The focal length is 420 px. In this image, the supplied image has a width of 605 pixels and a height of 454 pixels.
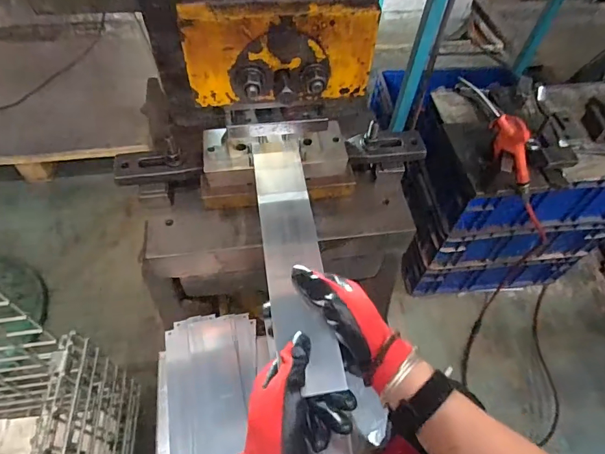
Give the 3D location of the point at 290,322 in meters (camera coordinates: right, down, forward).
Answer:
(-0.012, 0.096, 0.424)

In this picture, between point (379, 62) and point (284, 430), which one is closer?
point (284, 430)

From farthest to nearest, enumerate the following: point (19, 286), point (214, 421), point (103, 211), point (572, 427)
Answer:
1. point (103, 211)
2. point (19, 286)
3. point (572, 427)
4. point (214, 421)

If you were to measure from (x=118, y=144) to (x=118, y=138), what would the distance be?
0.023 m

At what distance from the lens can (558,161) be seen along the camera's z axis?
2.710 feet

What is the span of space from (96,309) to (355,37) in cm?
112.1

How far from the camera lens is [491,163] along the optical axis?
81.5cm

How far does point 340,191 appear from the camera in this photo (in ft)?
1.922

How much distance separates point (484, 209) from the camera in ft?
3.005

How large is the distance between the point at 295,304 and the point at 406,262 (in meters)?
0.871

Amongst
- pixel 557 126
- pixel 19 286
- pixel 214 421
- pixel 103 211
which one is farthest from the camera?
pixel 103 211

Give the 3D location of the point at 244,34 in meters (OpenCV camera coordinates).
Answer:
(-0.049, -0.161, 0.351)

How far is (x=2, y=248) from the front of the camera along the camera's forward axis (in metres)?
1.270

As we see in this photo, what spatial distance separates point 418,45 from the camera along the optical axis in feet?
2.959

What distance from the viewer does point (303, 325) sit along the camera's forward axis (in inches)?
16.59

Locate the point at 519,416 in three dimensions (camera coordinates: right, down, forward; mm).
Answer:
(574, 503, 1115)

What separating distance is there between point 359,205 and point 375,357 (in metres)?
0.268

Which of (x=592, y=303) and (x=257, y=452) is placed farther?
(x=592, y=303)

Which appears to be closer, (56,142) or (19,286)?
(19,286)

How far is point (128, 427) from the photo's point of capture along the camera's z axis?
88.1 cm

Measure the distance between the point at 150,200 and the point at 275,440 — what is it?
0.348 m

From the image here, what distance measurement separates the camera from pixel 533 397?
112.2cm
